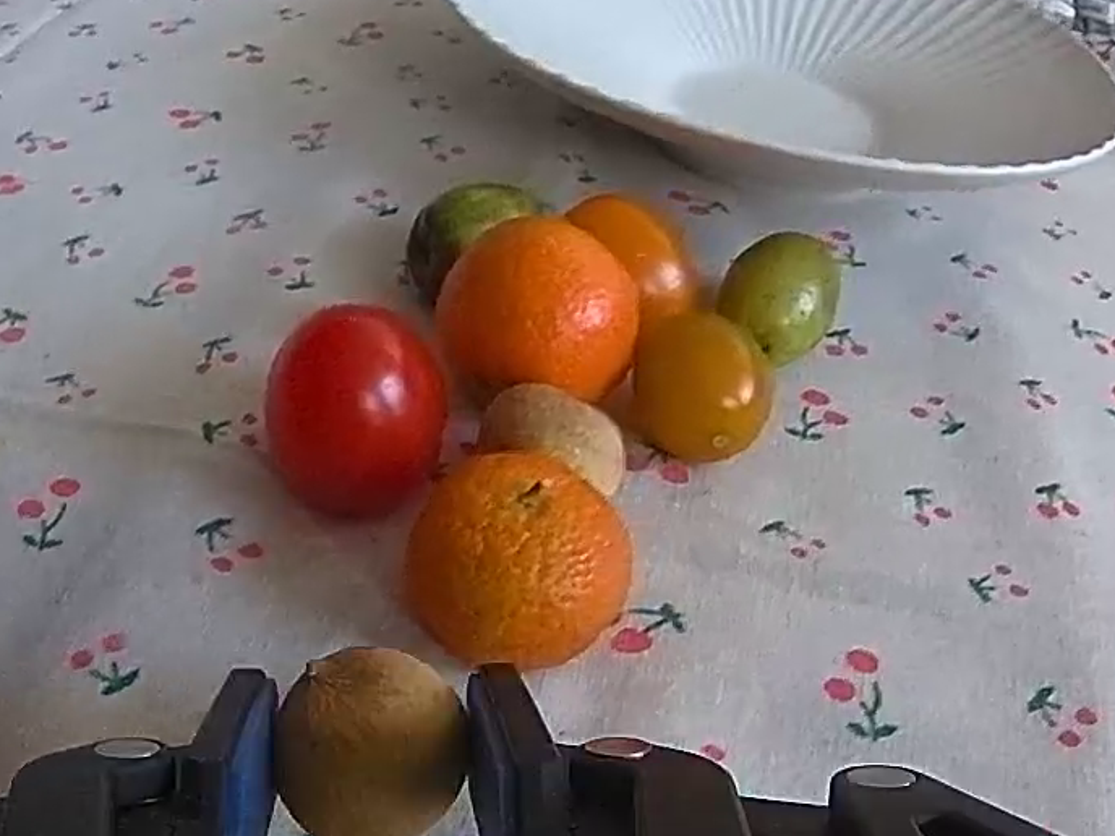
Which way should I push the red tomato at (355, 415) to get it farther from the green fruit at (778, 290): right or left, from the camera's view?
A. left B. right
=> A
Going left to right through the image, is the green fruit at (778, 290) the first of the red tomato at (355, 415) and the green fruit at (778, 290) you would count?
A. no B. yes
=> A
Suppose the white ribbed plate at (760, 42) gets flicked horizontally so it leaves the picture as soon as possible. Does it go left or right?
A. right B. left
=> A
